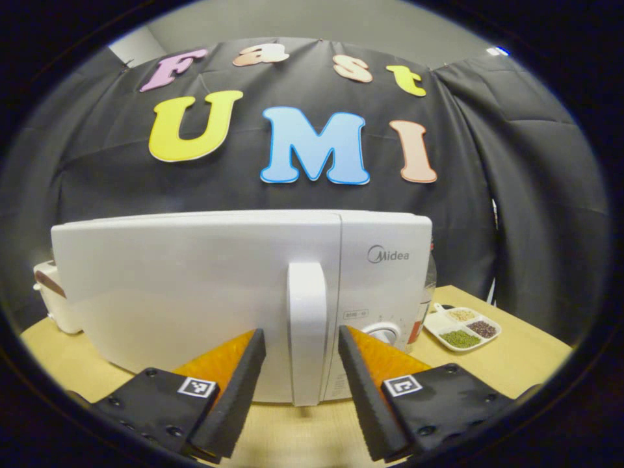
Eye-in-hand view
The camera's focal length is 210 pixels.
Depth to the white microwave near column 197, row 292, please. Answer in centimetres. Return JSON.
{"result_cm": 13.4}
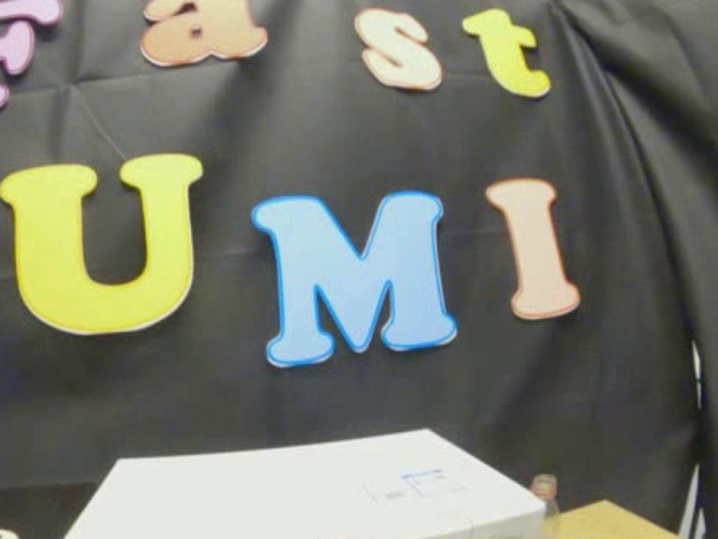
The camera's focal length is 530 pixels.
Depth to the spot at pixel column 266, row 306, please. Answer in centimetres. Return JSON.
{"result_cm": 85.4}
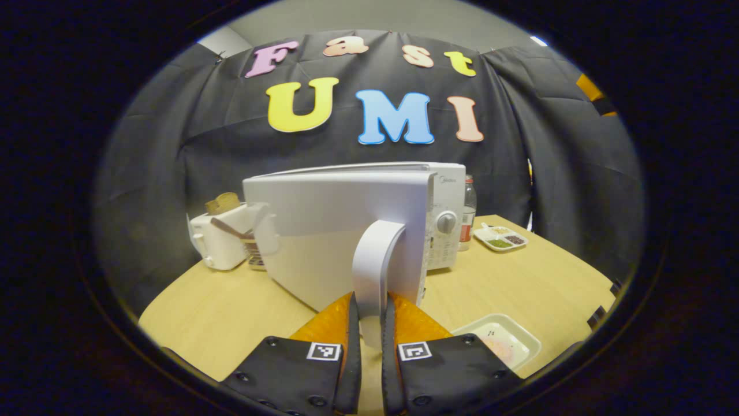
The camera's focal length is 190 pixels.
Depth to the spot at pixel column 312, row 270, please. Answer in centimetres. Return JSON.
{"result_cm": 20.7}
